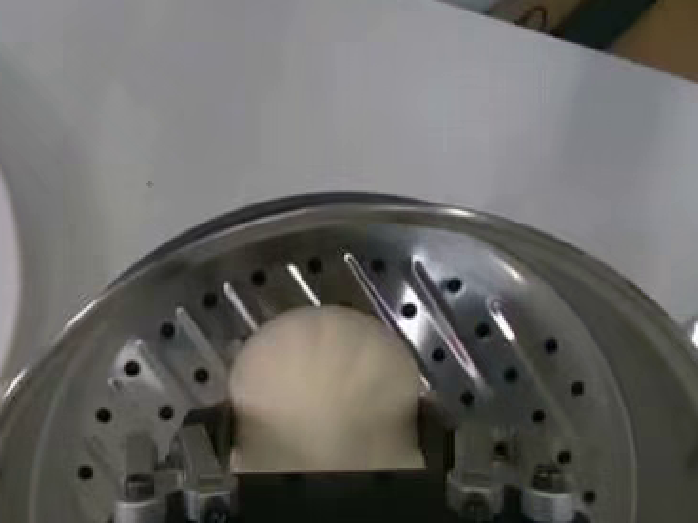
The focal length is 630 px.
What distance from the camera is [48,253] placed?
396mm

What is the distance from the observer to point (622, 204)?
441mm

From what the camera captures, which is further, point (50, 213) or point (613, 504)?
point (50, 213)

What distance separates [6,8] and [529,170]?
348mm

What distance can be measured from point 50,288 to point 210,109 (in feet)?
0.514

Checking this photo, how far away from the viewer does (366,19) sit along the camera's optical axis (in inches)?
15.86

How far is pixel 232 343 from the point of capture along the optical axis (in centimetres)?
27.1

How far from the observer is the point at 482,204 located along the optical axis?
42.9 centimetres

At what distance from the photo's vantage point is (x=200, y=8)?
38.9 centimetres

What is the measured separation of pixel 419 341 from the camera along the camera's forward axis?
28.4 centimetres

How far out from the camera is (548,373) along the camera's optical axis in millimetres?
295

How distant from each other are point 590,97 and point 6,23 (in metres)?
0.375

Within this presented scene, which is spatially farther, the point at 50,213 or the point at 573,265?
the point at 50,213

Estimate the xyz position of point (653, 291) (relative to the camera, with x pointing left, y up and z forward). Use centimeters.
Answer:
(-21.4, -2.2, 45.3)

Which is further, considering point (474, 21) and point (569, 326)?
point (474, 21)

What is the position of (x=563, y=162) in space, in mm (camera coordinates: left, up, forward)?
(-144, 66, 432)

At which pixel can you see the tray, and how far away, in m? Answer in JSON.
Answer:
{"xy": [554, 396], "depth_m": 0.297}

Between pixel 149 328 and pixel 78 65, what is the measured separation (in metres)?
0.209
